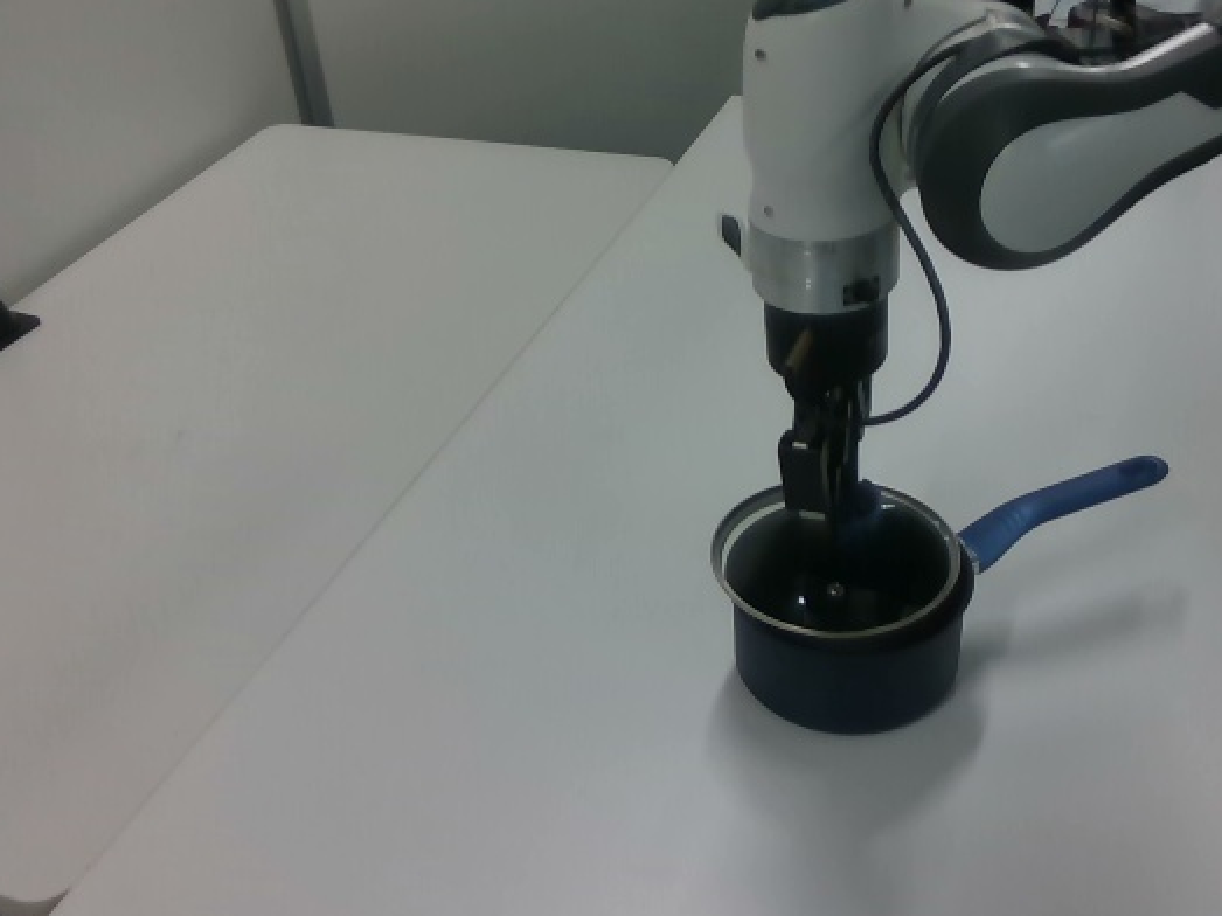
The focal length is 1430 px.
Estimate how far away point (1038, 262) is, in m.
0.727
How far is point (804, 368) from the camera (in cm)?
84.6
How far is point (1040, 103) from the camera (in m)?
0.672
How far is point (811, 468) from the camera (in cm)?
85.1
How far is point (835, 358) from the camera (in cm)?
83.8
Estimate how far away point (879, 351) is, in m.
0.852
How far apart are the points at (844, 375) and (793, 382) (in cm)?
3.1
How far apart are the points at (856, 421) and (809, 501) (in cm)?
7.4
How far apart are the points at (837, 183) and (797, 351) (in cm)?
11.2
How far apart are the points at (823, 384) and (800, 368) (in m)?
0.017
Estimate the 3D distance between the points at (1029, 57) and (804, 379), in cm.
22.8
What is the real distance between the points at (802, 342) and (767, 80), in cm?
15.9
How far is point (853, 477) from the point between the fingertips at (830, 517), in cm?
3.2
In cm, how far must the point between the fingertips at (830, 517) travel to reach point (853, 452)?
4.6
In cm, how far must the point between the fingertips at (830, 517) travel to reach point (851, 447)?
4.9
